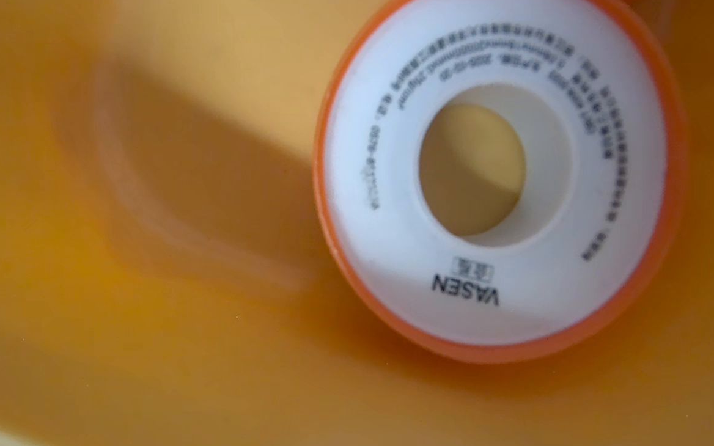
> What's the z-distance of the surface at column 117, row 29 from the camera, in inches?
4.0 in
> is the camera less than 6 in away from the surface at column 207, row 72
yep
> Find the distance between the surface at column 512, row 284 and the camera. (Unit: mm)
89 mm
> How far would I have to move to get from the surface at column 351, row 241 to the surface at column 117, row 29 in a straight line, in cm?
7.8 cm
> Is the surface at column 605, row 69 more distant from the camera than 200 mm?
nope
